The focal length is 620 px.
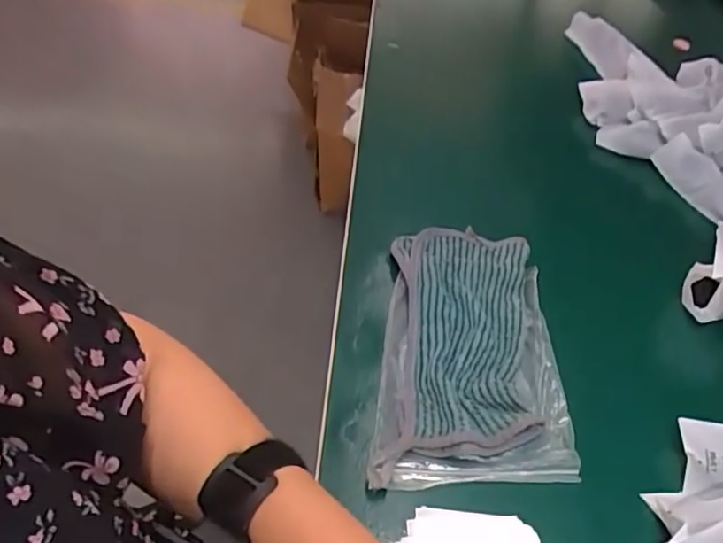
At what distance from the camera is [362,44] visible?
1534 millimetres

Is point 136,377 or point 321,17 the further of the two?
point 321,17

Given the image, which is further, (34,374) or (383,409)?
(383,409)

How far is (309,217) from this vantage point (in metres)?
2.49

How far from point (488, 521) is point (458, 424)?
74 mm

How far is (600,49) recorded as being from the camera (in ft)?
2.53

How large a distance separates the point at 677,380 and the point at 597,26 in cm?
49.6

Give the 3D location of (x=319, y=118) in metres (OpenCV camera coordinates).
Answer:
(-0.081, -0.337, 1.517)

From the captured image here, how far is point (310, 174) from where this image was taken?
7.855ft

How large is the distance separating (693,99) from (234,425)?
59.2 cm

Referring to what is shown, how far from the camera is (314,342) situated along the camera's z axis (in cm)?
288.4

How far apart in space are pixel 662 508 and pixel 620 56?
552mm

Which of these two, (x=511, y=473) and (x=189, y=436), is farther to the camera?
(x=511, y=473)

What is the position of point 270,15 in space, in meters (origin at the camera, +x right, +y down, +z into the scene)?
(-0.199, -0.596, 1.649)

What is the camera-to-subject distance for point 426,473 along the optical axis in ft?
1.34

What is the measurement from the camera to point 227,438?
14.26 inches

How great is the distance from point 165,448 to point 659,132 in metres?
0.56

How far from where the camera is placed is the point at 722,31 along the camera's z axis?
87.4 centimetres

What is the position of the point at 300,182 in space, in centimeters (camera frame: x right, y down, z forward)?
(-20.7, -31.4, 244.8)

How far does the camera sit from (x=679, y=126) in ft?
2.06

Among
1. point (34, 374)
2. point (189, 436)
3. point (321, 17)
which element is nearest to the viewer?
point (34, 374)

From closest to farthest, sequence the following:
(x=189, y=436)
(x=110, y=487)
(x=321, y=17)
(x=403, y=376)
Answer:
(x=110, y=487) < (x=189, y=436) < (x=403, y=376) < (x=321, y=17)

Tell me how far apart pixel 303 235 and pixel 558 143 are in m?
1.90
